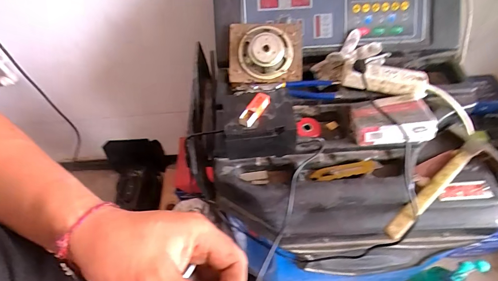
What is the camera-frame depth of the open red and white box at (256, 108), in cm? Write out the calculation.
Edge pixels: (267, 94), (242, 125)
Physical span parallel to the image plane ≈ 7.5 cm
Span in the image = √((267 - 242)² + (125 - 94)²) = 40 px
Focal length ≈ 300 px
Depth = focal length · physical span / span in the image = 300 · 7.5 / 40 = 56.2 cm
